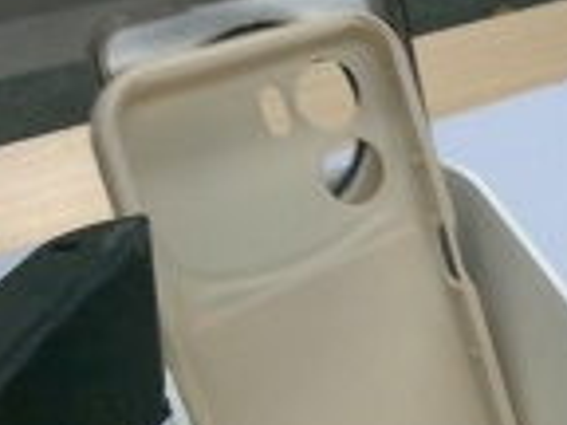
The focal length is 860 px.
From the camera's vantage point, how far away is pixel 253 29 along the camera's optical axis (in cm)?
21.0

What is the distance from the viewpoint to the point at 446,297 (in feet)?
0.76

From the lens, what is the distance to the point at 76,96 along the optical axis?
161.3 centimetres

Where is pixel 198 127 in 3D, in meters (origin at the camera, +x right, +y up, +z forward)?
(-0.019, 0.020, 0.205)

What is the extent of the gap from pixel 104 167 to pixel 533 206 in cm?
22.6

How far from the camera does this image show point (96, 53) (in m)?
0.20

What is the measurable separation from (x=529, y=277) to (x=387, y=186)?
4.4 centimetres

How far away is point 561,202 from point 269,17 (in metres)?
0.20

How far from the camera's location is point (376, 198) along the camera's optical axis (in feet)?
0.74

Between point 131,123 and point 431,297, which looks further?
point 431,297

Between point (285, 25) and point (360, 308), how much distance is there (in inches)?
2.92

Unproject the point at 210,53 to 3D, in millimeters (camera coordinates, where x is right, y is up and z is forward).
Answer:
(-16, 36, 200)

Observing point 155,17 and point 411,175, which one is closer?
point 155,17

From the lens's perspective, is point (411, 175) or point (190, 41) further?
point (411, 175)

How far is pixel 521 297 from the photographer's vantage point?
0.710 feet

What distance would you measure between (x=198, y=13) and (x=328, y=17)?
0.03m

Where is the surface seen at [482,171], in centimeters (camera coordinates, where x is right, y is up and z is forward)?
(9.1, 1.9, 38.3)

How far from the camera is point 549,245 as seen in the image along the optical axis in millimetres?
345

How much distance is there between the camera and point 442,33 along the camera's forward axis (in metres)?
0.51

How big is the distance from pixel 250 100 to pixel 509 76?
30.0 centimetres

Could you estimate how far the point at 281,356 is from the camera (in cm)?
21.3
